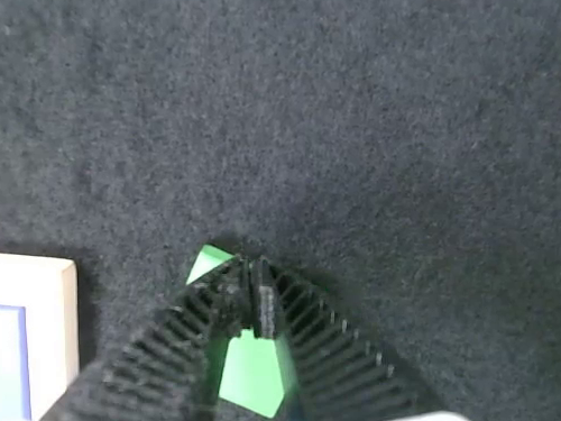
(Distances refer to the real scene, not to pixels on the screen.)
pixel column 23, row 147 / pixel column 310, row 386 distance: 0.09 m.
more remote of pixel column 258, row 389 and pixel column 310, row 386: Pixel column 258, row 389.
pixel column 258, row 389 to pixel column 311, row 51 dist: 0.09 m.
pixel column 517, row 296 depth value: 0.13 m.
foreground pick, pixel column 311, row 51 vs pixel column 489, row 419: Pixel column 311, row 51.
